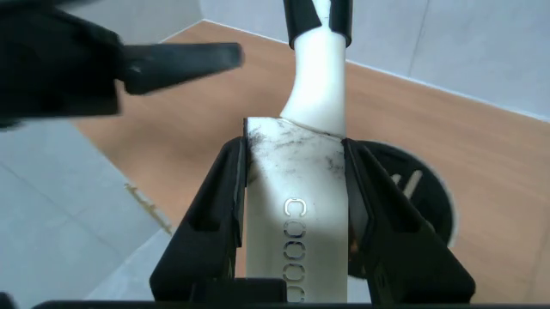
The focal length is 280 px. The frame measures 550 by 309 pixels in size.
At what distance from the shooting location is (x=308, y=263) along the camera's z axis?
124 millimetres

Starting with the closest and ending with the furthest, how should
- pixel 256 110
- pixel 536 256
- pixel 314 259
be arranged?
pixel 314 259 < pixel 536 256 < pixel 256 110

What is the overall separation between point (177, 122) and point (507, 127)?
2.403 ft

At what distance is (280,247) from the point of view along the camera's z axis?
0.125 m

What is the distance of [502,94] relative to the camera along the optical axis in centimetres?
55.3

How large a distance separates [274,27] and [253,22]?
0.331 feet

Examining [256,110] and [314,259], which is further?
[256,110]

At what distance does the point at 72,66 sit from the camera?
135 mm

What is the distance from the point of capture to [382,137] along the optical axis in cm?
57.8

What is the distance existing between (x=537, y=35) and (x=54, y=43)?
65.7 centimetres

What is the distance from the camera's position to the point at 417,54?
623mm

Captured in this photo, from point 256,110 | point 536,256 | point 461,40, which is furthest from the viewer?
point 256,110

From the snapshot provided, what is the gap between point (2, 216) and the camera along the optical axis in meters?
0.852

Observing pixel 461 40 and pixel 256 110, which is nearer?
pixel 461 40

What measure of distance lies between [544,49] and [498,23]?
0.084 meters

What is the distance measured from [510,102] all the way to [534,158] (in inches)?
4.77

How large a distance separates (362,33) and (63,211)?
1109 mm

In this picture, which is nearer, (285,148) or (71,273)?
(285,148)

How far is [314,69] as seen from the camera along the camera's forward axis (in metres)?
0.136

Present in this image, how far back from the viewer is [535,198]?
44.9cm

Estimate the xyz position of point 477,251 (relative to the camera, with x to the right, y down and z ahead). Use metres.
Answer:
(0.295, 0.138, 0.402)

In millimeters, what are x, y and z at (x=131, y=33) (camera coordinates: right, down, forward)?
(-457, -396, 889)

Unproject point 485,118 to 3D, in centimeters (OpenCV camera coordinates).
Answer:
(43.8, -7.7, 57.4)
